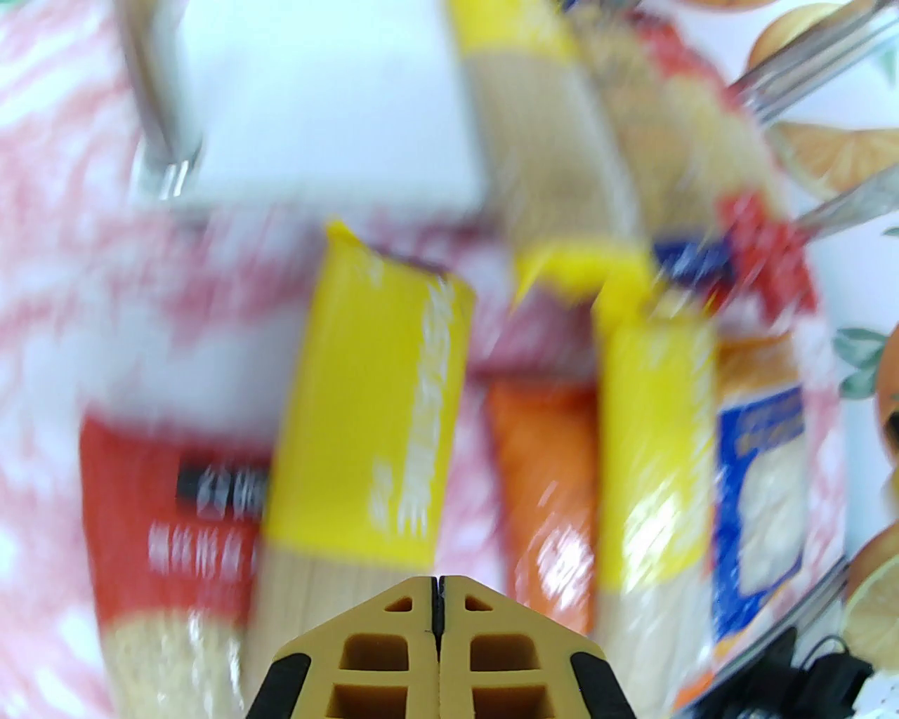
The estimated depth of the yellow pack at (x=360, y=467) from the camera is 17.1 cm.
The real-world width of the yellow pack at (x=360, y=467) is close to 6.7 cm.
